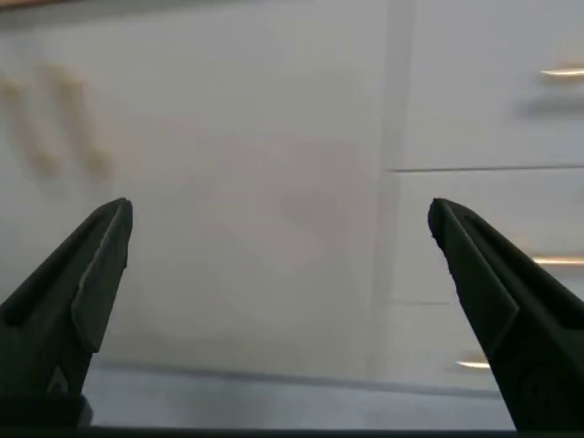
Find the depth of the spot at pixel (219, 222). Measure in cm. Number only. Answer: 53.0
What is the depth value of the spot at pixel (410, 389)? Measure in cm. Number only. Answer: 76.4
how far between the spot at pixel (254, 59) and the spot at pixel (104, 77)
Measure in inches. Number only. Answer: 6.6
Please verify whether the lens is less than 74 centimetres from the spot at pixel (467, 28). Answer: Yep
